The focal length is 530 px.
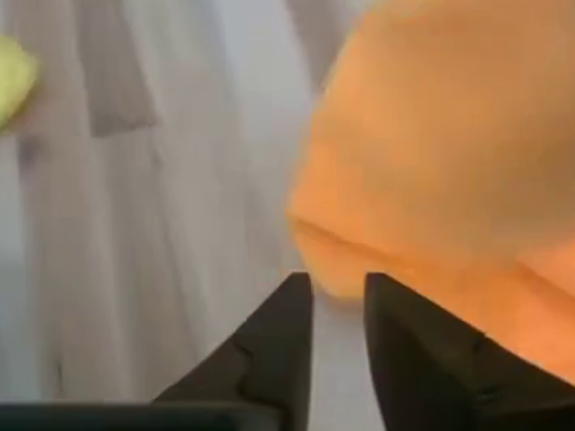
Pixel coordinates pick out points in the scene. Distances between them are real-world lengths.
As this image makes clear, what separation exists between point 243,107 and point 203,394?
262 mm

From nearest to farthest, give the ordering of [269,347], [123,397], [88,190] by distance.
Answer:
[269,347] → [123,397] → [88,190]

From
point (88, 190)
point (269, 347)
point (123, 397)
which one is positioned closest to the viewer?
point (269, 347)

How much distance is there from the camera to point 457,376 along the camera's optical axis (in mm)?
64

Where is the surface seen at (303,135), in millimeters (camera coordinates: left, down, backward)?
(-9, -46, -301)

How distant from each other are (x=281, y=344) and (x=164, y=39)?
28.9 cm

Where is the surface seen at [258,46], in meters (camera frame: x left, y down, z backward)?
(0.018, -0.104, -0.320)

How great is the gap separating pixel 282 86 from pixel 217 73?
0.131 feet

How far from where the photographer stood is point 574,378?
25.5 cm

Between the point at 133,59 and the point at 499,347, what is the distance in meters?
0.296

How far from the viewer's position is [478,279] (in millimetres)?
264

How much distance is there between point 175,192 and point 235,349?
23.0 cm

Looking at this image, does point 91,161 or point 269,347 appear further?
point 91,161

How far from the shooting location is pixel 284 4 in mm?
329

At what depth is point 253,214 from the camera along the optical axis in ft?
0.944

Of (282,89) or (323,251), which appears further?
(282,89)

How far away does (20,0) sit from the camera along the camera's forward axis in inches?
13.03

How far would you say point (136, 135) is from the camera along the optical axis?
0.302 meters

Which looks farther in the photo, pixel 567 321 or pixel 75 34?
pixel 75 34

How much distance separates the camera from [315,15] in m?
0.327

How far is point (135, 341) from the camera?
0.268 metres

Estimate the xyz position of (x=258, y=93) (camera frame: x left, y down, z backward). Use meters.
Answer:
(0.017, -0.072, -0.310)

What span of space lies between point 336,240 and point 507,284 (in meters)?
0.090
